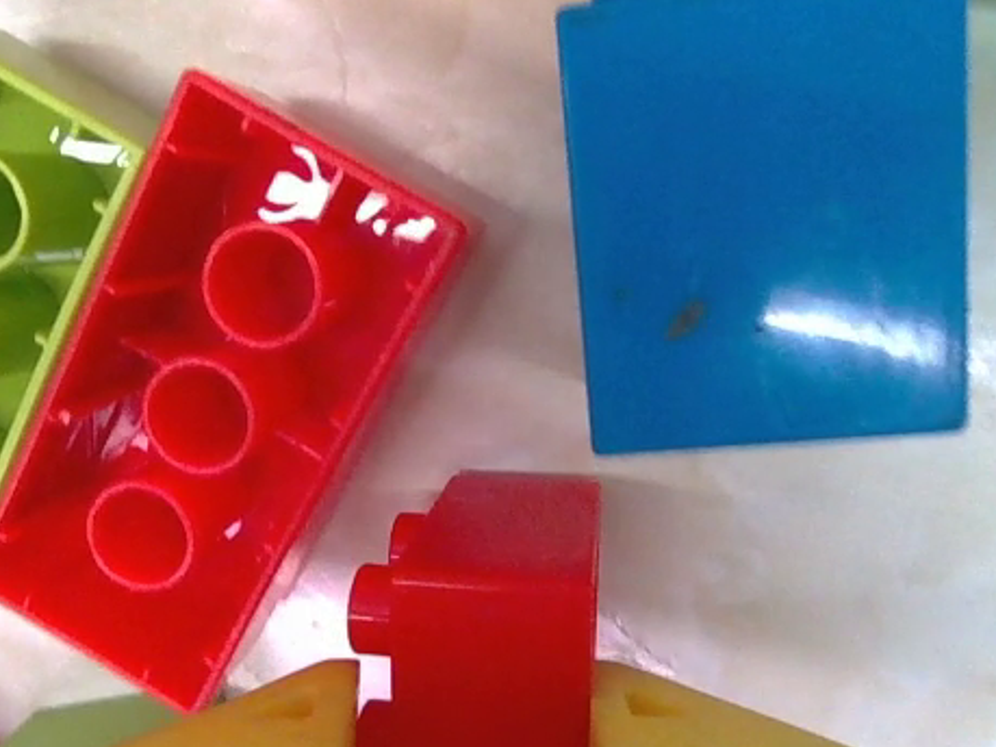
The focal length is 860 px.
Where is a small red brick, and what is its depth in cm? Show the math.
Pixel: (493, 583)
Edge pixels: (389, 682), (591, 688)
Apparent span = √((591 − 389)² + (688 − 682)²) = 202 px
Actual span ≈ 1.9 cm
Distance from the camera = focal length × actual span / apparent span = 860 × 1.9 / 202 = 8.1 cm
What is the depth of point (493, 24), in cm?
10.0
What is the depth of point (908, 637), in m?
0.108
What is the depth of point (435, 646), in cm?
8.2
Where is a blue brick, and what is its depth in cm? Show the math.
Pixel: (764, 203)
Edge pixels: (571, 195), (969, 169)
Apparent span = √((969 − 571)² + (195 − 169)²) = 399 px
Actual span ≈ 3.2 cm
Distance from the camera = focal length × actual span / apparent span = 860 × 3.2 / 399 = 6.9 cm
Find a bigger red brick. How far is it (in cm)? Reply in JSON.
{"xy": [211, 398], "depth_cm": 9.6}
